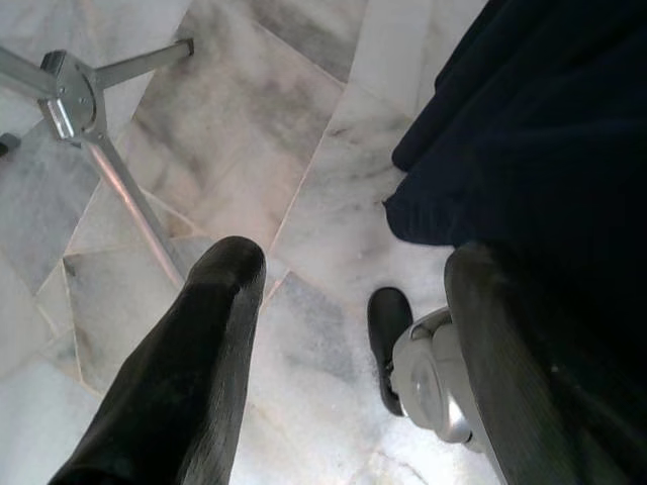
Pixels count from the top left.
(1) Estimate how far from the lens point (x=72, y=375) is. Measure in cm.
Solution: 63.4 cm
(2) Say which is more distant from the camera: point (x=93, y=226) or point (x=146, y=219).
Solution: Point (x=93, y=226)
(3) Quick one: depth of point (x=299, y=450), in cm?
Solution: 61.1 cm
(4) How far is point (x=257, y=118) located from point (x=146, y=219), in cm?
Solution: 28.3 cm
(5) Taking 40 cm as the threshold, is point (x=397, y=266) beyond it from the camera? Write 1 for yes and 0 for no.
Solution: 1
